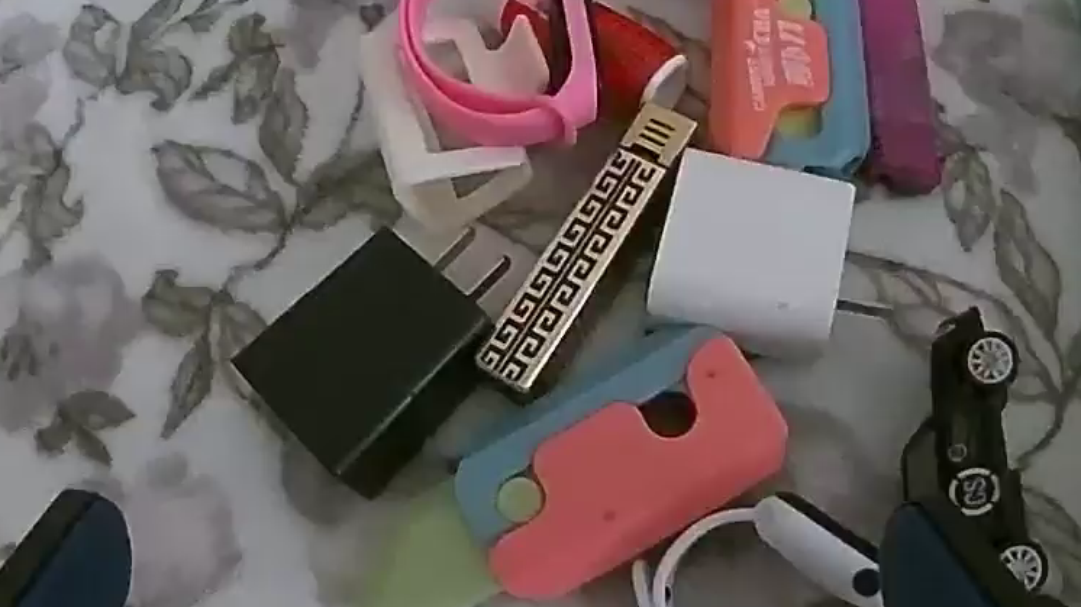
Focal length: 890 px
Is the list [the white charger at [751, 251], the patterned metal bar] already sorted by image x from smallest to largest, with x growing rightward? No
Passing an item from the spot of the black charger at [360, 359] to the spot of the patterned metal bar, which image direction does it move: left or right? Right
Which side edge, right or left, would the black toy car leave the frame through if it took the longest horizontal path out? Left
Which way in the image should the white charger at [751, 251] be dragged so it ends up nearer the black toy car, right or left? Right
